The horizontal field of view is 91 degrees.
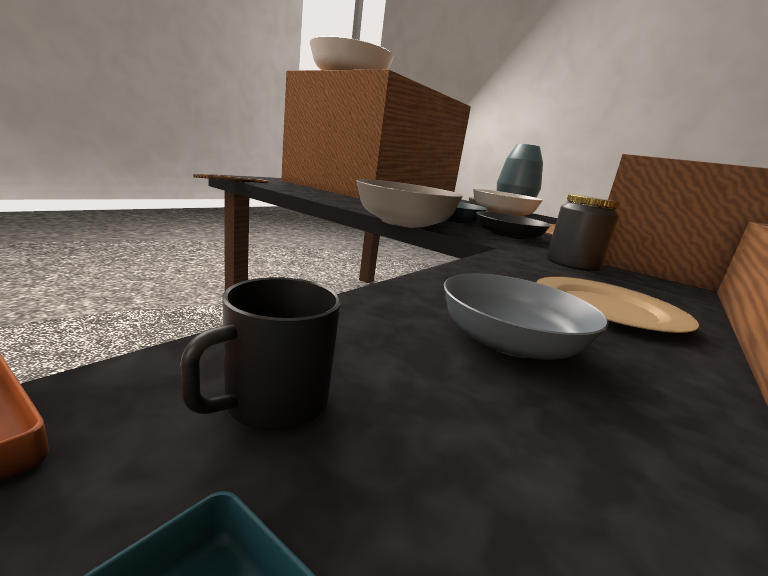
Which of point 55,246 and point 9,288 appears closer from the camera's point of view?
point 9,288

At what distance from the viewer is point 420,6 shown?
14.418 feet

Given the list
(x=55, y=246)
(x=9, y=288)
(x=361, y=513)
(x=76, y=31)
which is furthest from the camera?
(x=76, y=31)

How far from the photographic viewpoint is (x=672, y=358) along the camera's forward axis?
52.4 centimetres

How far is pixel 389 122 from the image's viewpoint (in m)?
1.693

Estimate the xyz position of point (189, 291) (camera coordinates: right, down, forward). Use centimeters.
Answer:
(-125.5, 2.3, 245.0)

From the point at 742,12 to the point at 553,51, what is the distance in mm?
1359

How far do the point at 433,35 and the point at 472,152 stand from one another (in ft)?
4.669

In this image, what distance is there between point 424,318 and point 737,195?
2.948ft

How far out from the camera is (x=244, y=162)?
20.128ft

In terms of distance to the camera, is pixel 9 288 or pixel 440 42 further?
pixel 440 42

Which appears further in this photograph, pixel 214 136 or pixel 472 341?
pixel 214 136

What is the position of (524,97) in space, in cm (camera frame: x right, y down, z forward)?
(144.8, -196.3, 391.5)

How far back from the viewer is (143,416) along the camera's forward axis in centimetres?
28.5

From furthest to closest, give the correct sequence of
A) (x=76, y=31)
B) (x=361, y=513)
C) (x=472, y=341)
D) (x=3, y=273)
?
1. (x=76, y=31)
2. (x=3, y=273)
3. (x=472, y=341)
4. (x=361, y=513)

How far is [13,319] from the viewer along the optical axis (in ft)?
6.057

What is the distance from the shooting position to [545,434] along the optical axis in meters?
0.330

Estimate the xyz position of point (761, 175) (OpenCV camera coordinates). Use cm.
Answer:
(86.4, -25.7, 86.9)

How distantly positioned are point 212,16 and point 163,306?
16.030ft

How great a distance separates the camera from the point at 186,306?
223.9 centimetres

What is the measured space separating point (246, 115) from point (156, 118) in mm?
1354

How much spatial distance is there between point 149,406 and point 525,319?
18.31 inches

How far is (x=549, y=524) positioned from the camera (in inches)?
9.62
